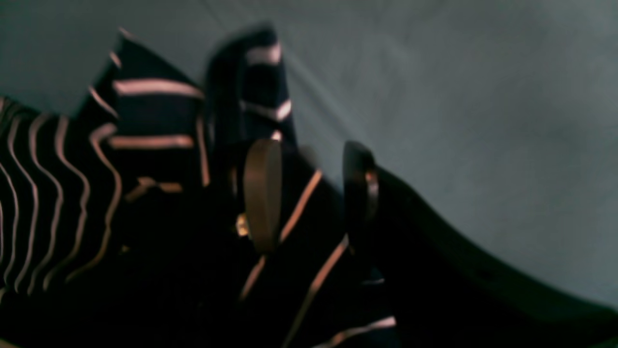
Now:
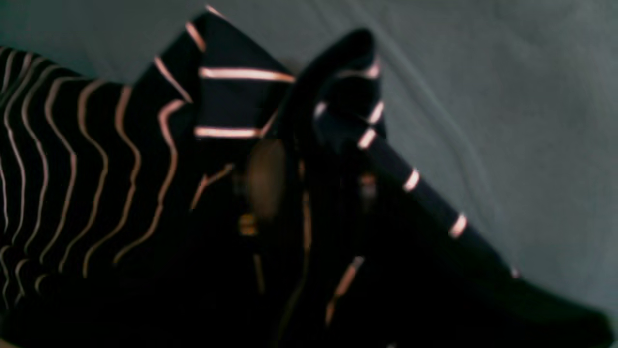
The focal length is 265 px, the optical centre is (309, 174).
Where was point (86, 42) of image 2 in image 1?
[44, 83]
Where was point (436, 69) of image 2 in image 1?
[334, 78]
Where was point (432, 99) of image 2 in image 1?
[334, 105]
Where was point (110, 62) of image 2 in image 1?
[64, 98]
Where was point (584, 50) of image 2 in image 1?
[456, 50]
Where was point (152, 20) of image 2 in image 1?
[98, 58]
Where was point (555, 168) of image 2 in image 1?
[446, 157]
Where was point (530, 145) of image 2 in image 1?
[421, 138]
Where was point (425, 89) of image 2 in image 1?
[327, 97]
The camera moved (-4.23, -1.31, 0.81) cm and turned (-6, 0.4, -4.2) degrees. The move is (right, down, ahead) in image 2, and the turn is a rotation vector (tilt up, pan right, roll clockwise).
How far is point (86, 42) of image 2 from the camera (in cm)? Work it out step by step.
In image 1: (44, 83)
Lens distortion: small
Without the rotation = (44, 83) rotated by (6, -0.4, 4.2) degrees = (36, 29)
Shift in x = 36 − 86 = -50 px
Pixels from centre = 36 − 309 = -273 px
Depth = (focal length × move right − pixels from centre × move ahead) ÷ shift = (265 × (-4.23) − (-273) × 0.81) ÷ (-50) = (-1120.95 − (-221.13)) ÷ (-50) = -899.82 ÷ (-50) = 18.0 cm
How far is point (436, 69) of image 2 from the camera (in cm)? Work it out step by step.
In image 1: (334, 78)
Lens distortion: small
Without the rotation = (334, 78) rotated by (6, -0.4, 4.2) degrees = (342, 48)
Shift in x = 342 − 436 = -94 px
Pixels from centre = 342 − 309 = 33 px
Depth = (focal length × move right − pixels from centre × move ahead) ÷ shift = (265 × (-4.23) − 33 × 0.81) ÷ (-94) = (-1120.95 − 26.73) ÷ (-94) = -1147.68 ÷ (-94) = 12.2 cm
